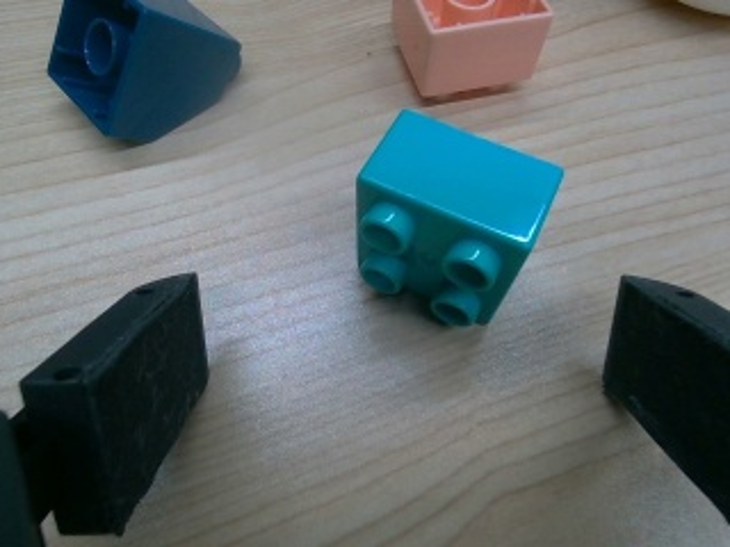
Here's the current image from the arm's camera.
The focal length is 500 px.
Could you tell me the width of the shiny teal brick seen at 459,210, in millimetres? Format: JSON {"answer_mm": 32}
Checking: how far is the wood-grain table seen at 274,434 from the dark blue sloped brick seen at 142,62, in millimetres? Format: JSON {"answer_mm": 89}
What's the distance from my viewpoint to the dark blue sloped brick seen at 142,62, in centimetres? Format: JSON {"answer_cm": 11.5}
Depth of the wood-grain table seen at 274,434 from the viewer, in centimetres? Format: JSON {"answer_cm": 9.6}
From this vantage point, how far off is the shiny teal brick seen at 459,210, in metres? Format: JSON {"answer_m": 0.083}
